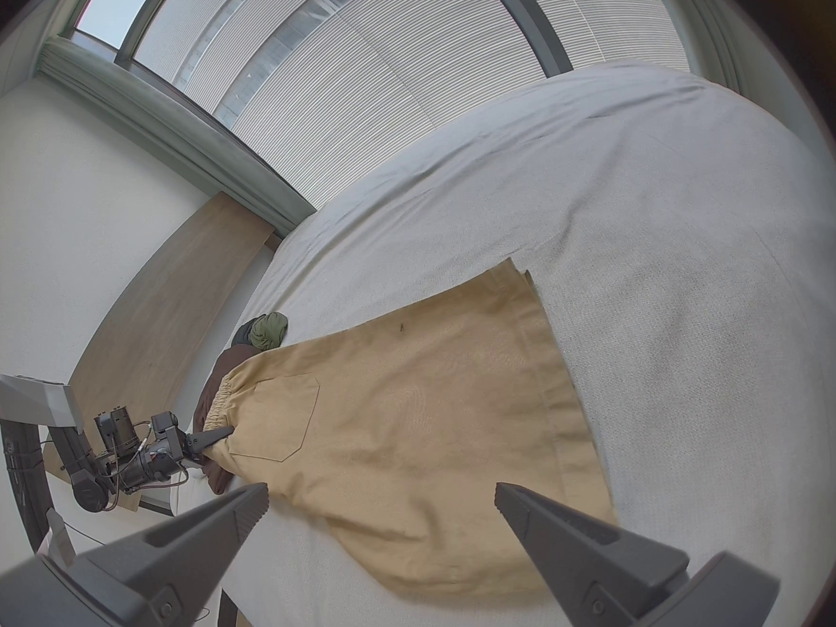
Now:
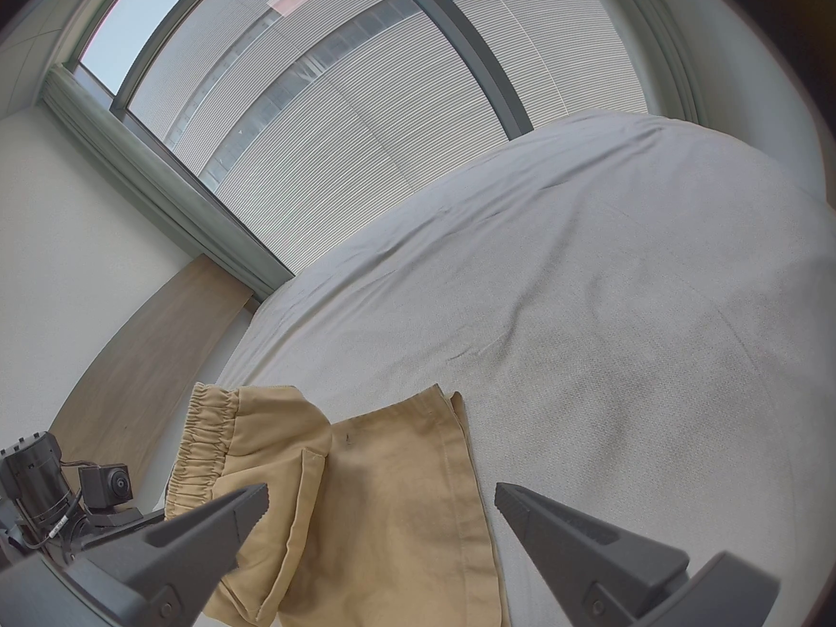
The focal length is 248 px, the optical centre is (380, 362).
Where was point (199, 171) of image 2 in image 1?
[212, 111]
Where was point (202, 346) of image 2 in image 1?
[224, 282]
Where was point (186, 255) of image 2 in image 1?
[204, 194]
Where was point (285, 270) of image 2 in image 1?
[308, 205]
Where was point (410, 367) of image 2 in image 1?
[462, 265]
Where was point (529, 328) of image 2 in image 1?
[585, 228]
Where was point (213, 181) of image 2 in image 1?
[229, 117]
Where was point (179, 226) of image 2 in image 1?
[195, 165]
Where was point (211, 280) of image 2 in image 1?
[230, 217]
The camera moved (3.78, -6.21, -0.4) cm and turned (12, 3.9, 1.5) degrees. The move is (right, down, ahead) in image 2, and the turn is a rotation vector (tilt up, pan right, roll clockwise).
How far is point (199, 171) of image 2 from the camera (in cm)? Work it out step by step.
Match in image 1: (212, 111)
Lens distortion: too large to triangulate
Depth by eye ~ 92.9 cm
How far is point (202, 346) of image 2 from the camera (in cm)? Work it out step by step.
Match in image 1: (224, 282)
Lens distortion: too large to triangulate
Depth by eye ~ 101.2 cm
